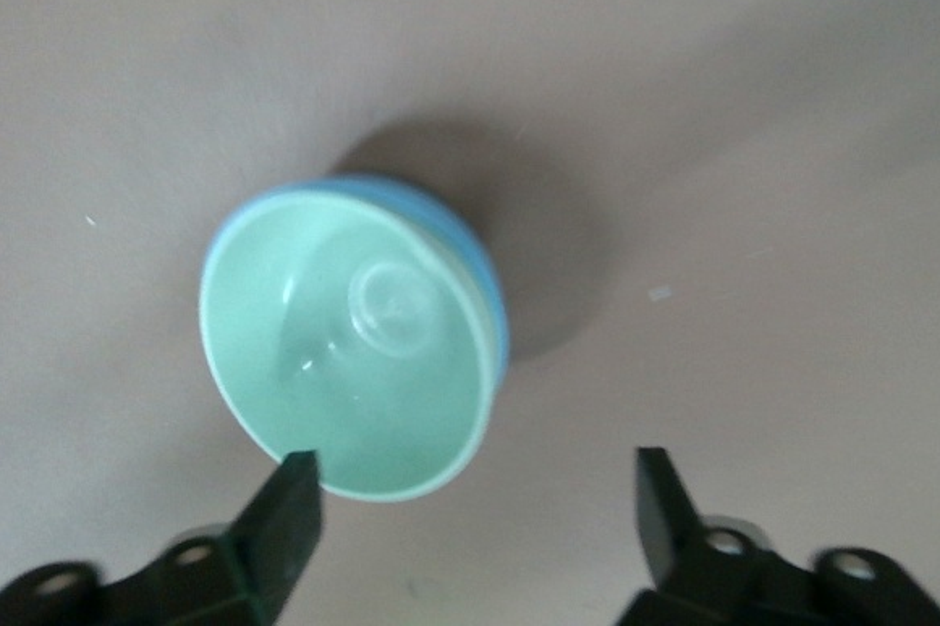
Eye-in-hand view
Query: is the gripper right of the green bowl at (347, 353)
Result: Yes.
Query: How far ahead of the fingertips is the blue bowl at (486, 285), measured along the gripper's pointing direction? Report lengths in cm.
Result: 9.8
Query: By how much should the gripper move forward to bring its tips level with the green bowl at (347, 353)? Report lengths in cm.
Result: 11.9
